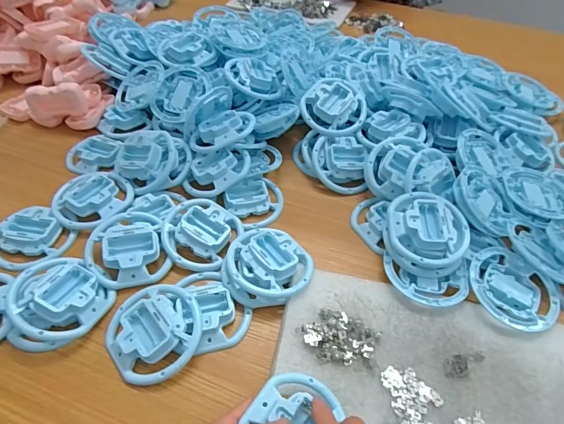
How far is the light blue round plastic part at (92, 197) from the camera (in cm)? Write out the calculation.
Edge pixels: (57, 219), (125, 179)
Physical size ≈ 10.9 cm
Size in the image = √((125 − 57)² + (219 − 179)²) = 79 px
Focal length ≈ 390 px
Depth = focal length × physical size / size in the image = 390 × 10.9 / 79 = 53.8 cm
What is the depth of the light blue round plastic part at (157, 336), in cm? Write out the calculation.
Edge pixels: (153, 285), (153, 385)
Physical size ≈ 10.7 cm
Size in the image = 385 − 285 = 100 px
Depth = focal length × physical size / size in the image = 390 × 10.7 / 100 = 41.7 cm
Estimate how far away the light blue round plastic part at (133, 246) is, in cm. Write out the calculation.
Edge pixels: (84, 258), (170, 259)
Physical size ≈ 10.7 cm
Size in the image = √((170 − 84)² + (259 − 258)²) = 86 px
Depth = focal length × physical size / size in the image = 390 × 10.7 / 86 = 48.5 cm
